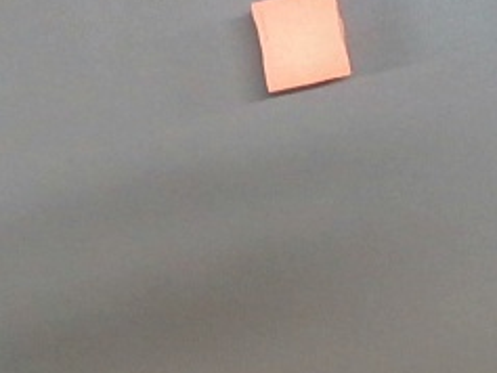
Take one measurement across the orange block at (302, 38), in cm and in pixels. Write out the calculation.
True span ≈ 5.8 cm
Edge pixels: (261, 47), (343, 30)
Span in the image = √((343 - 261)² + (47 - 30)²) = 84 px
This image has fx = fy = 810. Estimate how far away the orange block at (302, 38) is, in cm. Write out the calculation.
Distance = focal length · true span / span in the image = 810 · 5.8 / 84 = 55.9 cm
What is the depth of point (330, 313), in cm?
65.8
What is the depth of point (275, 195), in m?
0.642
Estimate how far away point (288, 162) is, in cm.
63.7
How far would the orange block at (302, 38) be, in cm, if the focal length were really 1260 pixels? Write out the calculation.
Distance = focal length · true span / span in the image = 1260 · 5.8 / 84 = 87.0 cm
